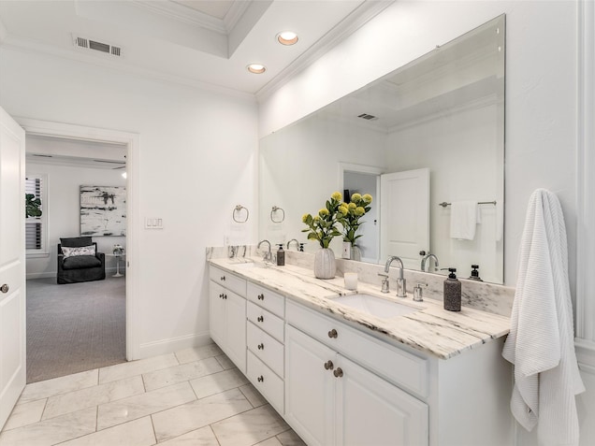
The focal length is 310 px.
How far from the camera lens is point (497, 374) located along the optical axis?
1229 mm

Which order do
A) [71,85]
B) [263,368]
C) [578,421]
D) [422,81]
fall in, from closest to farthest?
[578,421] < [422,81] < [263,368] < [71,85]

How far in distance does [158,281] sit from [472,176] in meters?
2.72

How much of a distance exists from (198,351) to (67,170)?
20.2ft

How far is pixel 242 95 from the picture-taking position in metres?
3.37

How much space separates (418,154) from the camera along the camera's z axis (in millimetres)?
1780

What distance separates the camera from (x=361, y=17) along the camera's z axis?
2.05 m

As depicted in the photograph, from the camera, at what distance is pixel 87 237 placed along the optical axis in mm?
6734

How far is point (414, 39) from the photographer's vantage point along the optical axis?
1.75 meters

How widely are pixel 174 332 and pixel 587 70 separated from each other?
3377mm

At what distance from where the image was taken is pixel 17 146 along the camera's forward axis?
220 centimetres

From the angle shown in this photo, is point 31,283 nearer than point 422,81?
No

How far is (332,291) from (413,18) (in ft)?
5.32

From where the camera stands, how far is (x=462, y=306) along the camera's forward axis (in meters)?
1.52

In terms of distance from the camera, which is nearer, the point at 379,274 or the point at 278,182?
the point at 379,274

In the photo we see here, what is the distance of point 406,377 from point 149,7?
9.46ft

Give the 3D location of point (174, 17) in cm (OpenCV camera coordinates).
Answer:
(-96, -160, 243)

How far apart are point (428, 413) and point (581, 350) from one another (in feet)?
2.16

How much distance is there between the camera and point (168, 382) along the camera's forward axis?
2.47 meters

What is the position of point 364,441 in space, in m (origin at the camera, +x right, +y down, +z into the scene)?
(0.28, 0.91, 1.29)

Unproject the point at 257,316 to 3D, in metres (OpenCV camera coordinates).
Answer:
(-0.27, 0.64, 2.14)

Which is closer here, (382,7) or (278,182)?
(382,7)

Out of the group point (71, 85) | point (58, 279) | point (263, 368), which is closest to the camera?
point (263, 368)
